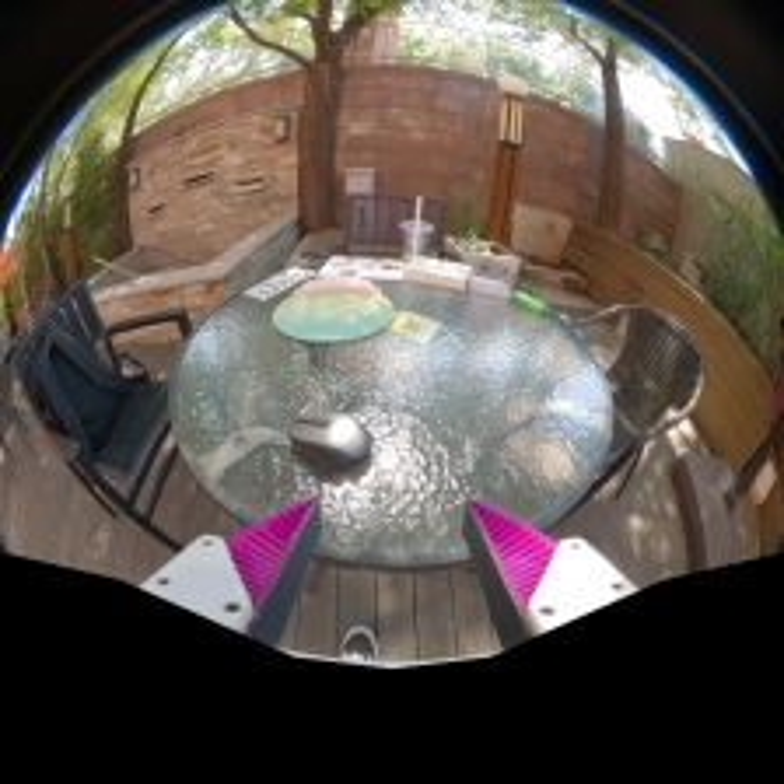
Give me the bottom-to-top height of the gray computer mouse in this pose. About 35 mm.
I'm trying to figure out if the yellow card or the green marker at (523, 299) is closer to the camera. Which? The yellow card.
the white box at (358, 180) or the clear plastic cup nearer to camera The clear plastic cup.
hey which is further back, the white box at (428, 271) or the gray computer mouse The white box.
